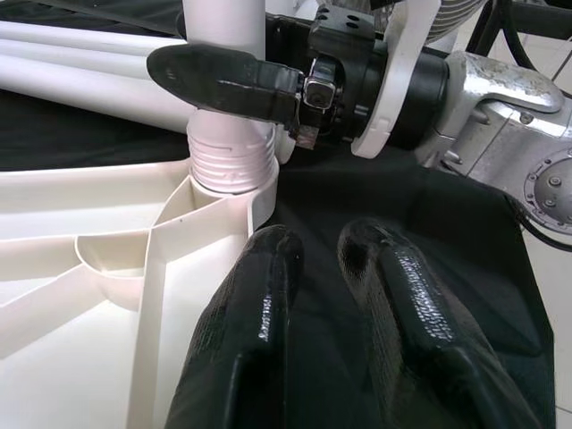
- The point at column 189, row 270 or the point at column 454, row 133: which one is nearer the camera? Reply in plain English.
- That would be the point at column 454, row 133.
- Tell me the distance from the viewpoint to the point at column 505, row 239. Reply in plain English.
- Depth: 251 mm.
- I'd like the distance from the camera to the point at column 47, row 185. Reply in plain English.
- Looks like 219 mm.
